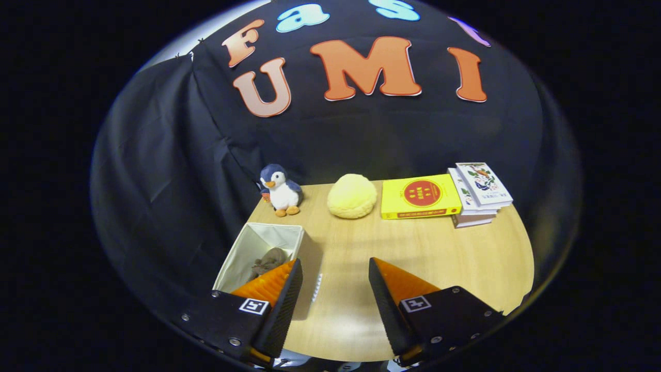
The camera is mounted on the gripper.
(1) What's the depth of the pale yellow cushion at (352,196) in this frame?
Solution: 512 mm
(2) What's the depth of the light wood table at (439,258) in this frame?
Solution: 372 mm
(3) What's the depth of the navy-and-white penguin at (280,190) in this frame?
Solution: 618 mm
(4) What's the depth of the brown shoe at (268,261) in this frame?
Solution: 414 mm
